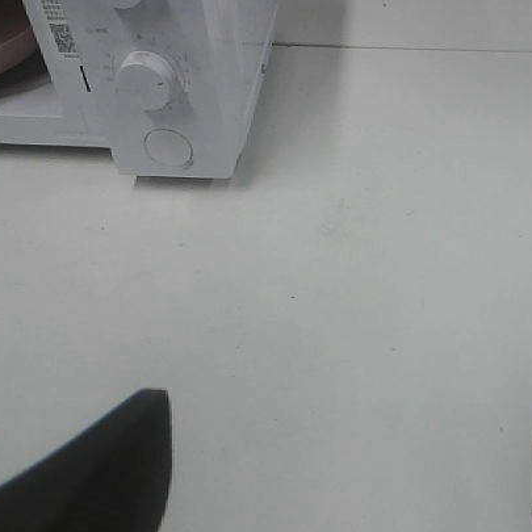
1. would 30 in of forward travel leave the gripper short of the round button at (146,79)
Nope
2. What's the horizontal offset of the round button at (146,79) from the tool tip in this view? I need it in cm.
13.8 cm to the left
